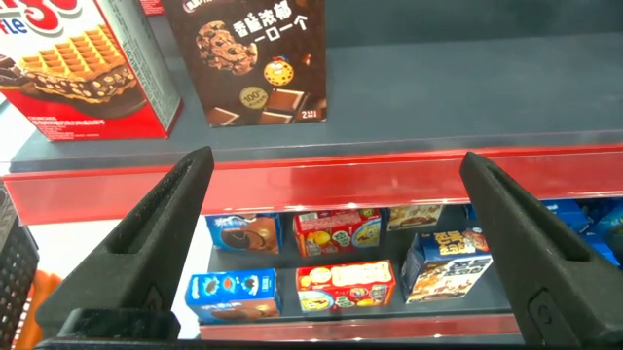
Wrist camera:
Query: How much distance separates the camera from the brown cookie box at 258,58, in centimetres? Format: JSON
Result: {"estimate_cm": 19.3}
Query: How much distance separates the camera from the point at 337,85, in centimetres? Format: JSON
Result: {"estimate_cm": 26.0}
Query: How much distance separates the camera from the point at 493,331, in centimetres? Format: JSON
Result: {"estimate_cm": 49.9}
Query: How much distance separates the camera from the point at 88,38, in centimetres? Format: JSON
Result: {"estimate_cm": 17.3}
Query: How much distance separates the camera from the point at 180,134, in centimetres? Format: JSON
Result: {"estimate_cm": 22.9}
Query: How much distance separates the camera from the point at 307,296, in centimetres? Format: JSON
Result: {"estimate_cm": 46.0}
